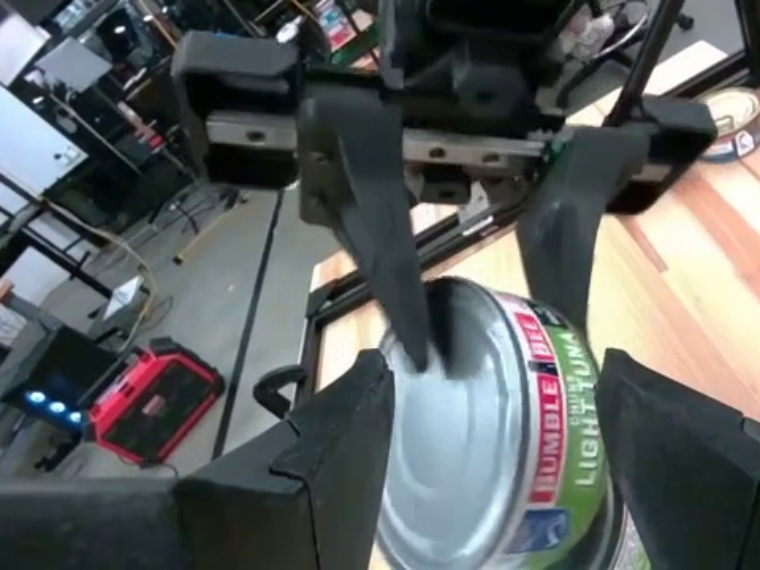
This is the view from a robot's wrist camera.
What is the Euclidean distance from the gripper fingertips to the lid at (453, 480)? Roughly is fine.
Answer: ~2 in.
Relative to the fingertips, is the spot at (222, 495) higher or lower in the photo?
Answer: Lower.
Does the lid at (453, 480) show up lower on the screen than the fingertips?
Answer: Yes.
